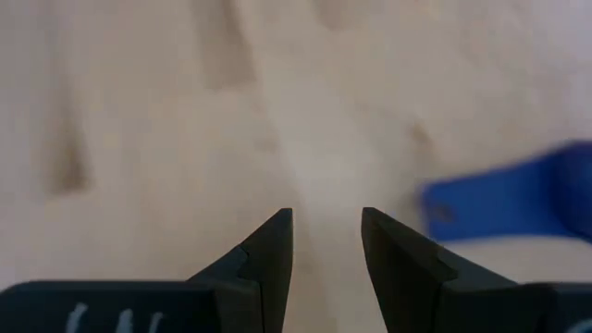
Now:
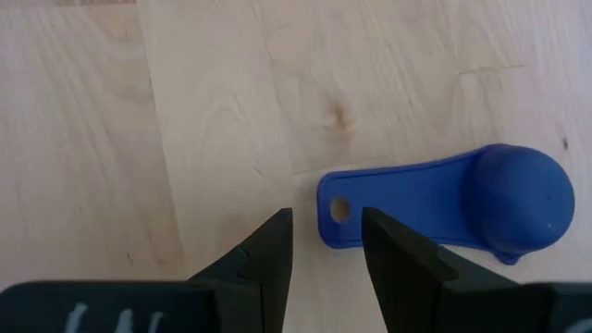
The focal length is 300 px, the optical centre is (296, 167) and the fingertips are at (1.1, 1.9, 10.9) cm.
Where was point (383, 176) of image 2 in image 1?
[474, 180]
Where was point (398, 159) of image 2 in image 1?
[484, 165]
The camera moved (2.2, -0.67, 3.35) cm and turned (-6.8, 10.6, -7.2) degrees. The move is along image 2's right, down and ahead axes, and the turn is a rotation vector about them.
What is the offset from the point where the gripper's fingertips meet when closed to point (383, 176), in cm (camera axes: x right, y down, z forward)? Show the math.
Same point in image 1: (474, 180)
Lens distortion: small
Corrected for the turn = (474, 180) rotated by (6.8, -10.6, 7.2) degrees = (405, 162)
Parallax in x = 405 − 383 = 22 px
Pixels from centre = 405 − 296 = 109 px
Depth = (focal length × move right − pixels from centre × move ahead) ÷ parallax = (300 × 2.2 − 109 × 3.35) ÷ 22 = (660 − 365.15) ÷ 22 = 294.85 ÷ 22 = 13.4 cm
Right of the camera = (x − centre x) × depth ÷ focal length = (383 − 296) × 13.4 ÷ 300 = 3.9 cm
Down from the camera = (y − centre y) × depth ÷ focal length = (176 − 167) × 13.4 ÷ 300 = 0.4 cm
From the fingertips = (right, down, depth) − fingertips = (3.9, 0.4, 13.4) − (1.1, 1.9, 10.9) = (2.8, -1.5, 2.5) cm
Between the fingers? no
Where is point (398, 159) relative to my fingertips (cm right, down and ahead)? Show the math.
Same point in image 1: (484, 165)
Lens distortion: small, but the point shifts too little to triangulate reliably
Depth by eye ≈ 13.6 cm
Right of the camera = (x − centre x) × depth ÷ focal length = (398 − 296) × 13.6 ÷ 300 = 4.6 cm
Down from the camera = (y − centre y) × depth ÷ focal length = (159 − 167) × 13.6 ÷ 300 = -0.4 cm
From the fingertips = (right, down, depth) − fingertips = (4.6, -0.4, 13.6) − (1.1, 1.9, 10.9) = (3.5, -2.3, 2.7) cm
Between the fingers? no
